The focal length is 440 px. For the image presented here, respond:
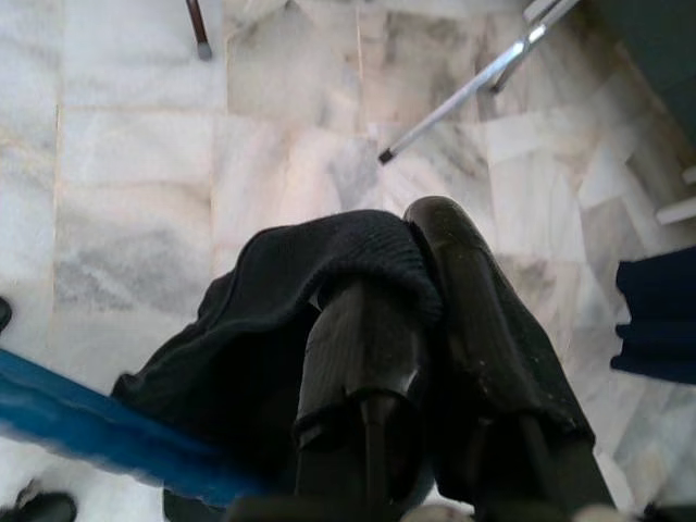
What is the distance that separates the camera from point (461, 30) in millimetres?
1153

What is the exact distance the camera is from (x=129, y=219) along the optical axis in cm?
75.2

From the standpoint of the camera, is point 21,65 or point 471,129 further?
point 471,129

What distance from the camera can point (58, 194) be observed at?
2.360 feet

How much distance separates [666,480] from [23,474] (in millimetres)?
1364

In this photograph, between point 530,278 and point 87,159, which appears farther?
point 530,278

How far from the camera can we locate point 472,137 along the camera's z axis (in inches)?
42.98

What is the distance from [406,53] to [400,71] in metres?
0.055

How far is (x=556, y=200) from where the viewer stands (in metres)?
1.162

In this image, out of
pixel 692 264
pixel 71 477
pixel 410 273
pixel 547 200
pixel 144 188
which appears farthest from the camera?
pixel 547 200

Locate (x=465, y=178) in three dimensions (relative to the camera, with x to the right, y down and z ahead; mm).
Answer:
(282, -185, 1053)

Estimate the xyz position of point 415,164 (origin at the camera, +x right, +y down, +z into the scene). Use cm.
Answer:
(15.5, -20.8, 100.4)

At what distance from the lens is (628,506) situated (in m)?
1.028

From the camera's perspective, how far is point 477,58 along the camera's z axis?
115.6cm

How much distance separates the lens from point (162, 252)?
761 mm

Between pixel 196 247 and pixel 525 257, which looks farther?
pixel 525 257

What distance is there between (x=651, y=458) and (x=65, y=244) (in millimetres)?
1378

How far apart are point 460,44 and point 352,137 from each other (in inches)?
17.70

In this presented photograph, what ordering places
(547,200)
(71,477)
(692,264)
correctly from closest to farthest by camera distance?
(71,477)
(692,264)
(547,200)

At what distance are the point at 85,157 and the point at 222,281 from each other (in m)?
0.751

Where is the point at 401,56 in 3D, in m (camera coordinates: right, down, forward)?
(0.129, -0.480, 1.053)

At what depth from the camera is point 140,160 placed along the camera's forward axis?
30.68 inches

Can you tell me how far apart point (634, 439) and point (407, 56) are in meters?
1.096
